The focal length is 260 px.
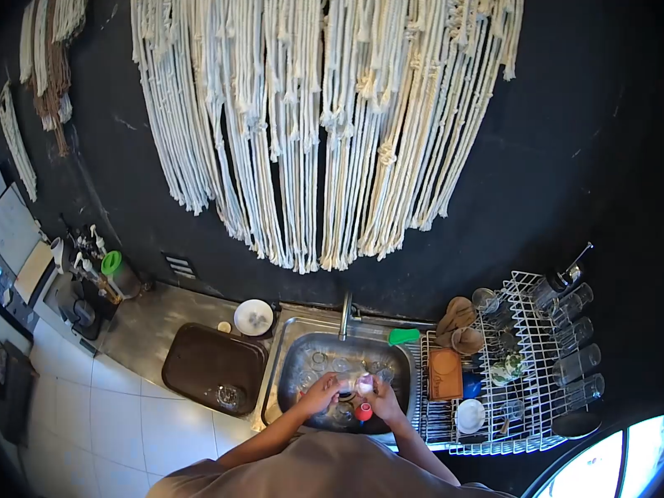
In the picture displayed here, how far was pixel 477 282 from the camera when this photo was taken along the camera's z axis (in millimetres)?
650

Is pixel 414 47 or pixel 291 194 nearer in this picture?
pixel 414 47

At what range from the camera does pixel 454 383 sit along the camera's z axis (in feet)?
2.326

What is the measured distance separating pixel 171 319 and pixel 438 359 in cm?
107.5

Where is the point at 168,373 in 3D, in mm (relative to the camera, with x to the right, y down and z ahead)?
(-584, 448, 691)

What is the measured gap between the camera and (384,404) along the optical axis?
498 mm

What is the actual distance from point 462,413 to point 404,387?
0.255 meters

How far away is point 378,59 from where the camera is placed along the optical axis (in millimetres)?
257

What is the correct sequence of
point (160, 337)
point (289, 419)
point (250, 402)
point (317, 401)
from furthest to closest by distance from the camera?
point (160, 337) → point (250, 402) → point (317, 401) → point (289, 419)

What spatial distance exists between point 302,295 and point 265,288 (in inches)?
5.41

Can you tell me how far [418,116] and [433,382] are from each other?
0.818 metres

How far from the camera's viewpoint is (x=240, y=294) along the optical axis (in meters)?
0.926

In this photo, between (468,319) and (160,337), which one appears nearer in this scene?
(468,319)

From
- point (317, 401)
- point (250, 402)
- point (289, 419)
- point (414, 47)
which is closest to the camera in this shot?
point (414, 47)

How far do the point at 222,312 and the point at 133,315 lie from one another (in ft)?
1.604

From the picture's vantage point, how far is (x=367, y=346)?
0.983m

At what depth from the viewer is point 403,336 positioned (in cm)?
88.1

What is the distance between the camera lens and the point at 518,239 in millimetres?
516

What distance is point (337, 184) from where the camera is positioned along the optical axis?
445 millimetres

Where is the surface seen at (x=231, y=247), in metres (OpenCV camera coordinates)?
(-0.327, -0.004, 0.784)

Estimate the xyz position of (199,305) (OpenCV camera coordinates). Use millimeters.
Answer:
(-564, 243, 962)

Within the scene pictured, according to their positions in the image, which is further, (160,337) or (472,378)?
(160,337)

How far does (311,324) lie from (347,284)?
24.2 centimetres
